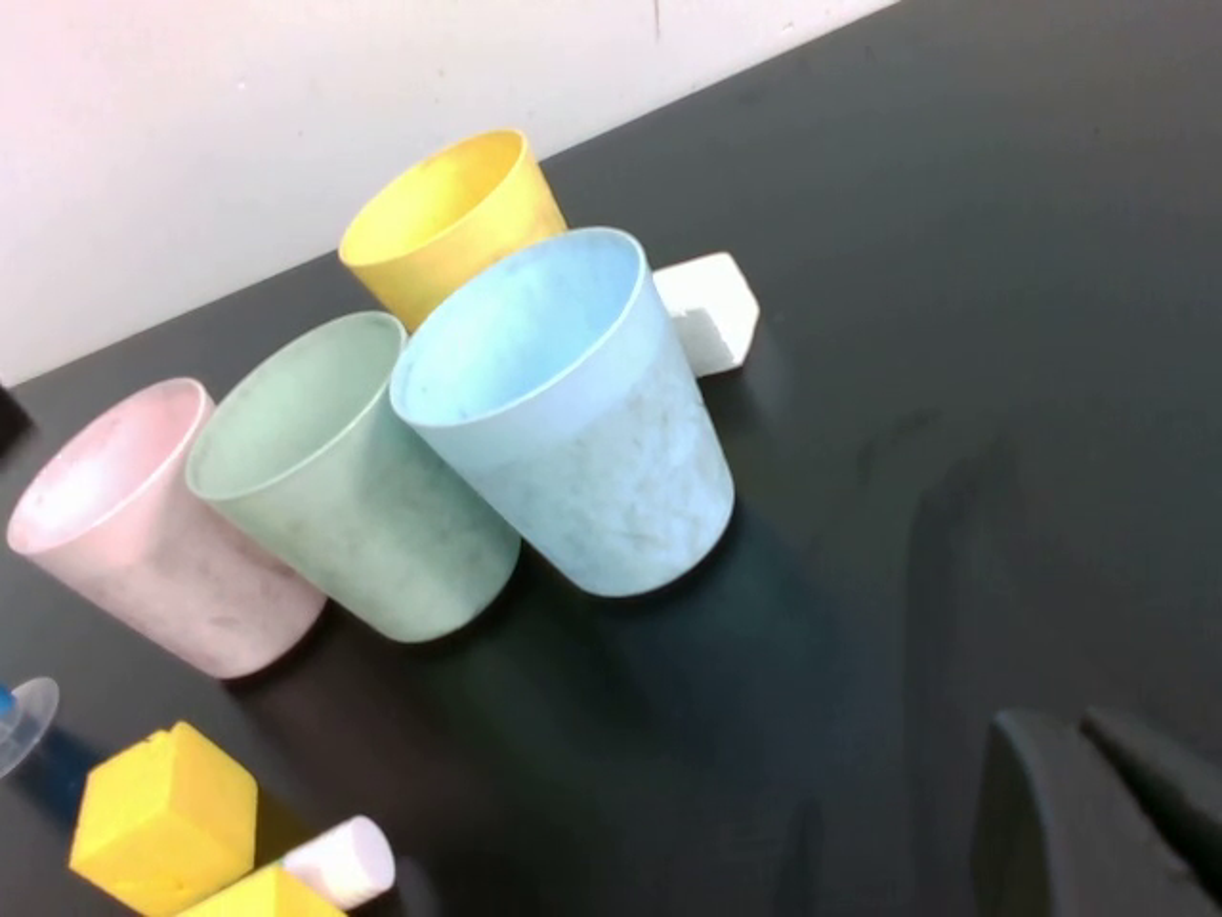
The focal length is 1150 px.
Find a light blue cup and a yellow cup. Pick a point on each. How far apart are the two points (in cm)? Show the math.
Light blue cup: pixel (617, 459), depth ≈ 27.8 cm
Yellow cup: pixel (447, 201), depth ≈ 44.7 cm
Gap in the image plane ≈ 11.9 cm
Depth gap = 44.7 − 27.8 = 16.9 cm
Total distance = √(gap in the image plane² + depth gap²) = √(11.9² + 16.9²) = 20.7 cm
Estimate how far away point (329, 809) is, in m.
0.316
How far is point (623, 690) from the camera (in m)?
0.293
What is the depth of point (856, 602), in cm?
27.6
